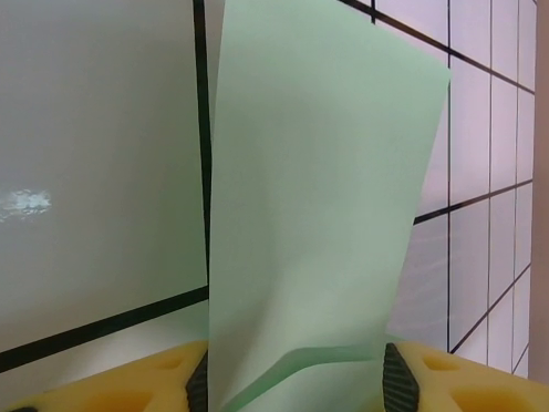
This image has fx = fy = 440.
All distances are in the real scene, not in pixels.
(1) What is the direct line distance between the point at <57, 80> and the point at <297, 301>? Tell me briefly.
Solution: Best guess: 9.6 centimeters.
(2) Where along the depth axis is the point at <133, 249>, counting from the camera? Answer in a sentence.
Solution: I'd estimate 10.8 centimeters.
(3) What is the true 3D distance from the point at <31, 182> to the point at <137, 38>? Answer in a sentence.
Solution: It comes to 4.2 centimeters.
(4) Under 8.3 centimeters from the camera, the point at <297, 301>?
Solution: no
